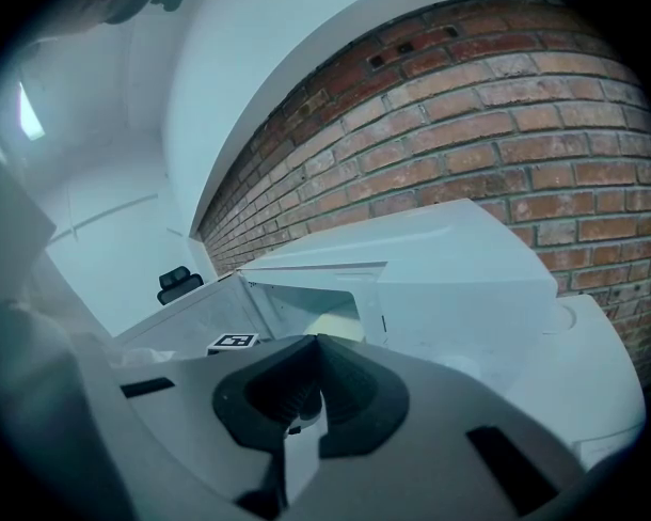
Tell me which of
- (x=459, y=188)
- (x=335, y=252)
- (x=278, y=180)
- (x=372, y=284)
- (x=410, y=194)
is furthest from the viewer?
(x=278, y=180)

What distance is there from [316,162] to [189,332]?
1.800 feet

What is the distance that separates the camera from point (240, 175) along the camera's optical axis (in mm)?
699

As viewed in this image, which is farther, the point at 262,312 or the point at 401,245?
the point at 262,312

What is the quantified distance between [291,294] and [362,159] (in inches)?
16.46

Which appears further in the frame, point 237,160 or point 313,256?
point 237,160

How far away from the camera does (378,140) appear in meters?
0.32

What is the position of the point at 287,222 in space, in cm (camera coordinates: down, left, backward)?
(-15.3, 15.3, -63.1)

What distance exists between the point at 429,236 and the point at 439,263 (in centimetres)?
5.7

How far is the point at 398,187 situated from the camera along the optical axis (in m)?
0.35

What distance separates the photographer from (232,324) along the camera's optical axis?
0.33 metres

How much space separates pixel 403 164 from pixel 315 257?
311 millimetres

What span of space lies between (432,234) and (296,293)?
1.343ft

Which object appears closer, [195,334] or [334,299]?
[195,334]

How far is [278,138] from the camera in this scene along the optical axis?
47.9cm

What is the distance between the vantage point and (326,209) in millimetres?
497

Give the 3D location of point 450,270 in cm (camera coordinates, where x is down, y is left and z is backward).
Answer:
(0.6, -6.9, -7.6)

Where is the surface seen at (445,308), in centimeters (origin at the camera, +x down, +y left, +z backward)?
(2.6, -6.4, -7.4)

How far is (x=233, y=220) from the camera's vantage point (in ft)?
3.08

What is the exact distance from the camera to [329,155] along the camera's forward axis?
0.41 meters

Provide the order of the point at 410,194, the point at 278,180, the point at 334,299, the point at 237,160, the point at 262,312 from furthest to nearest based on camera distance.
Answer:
the point at 237,160 > the point at 278,180 > the point at 334,299 > the point at 262,312 > the point at 410,194

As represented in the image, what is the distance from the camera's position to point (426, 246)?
0.12 metres

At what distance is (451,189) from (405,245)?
0.28 meters
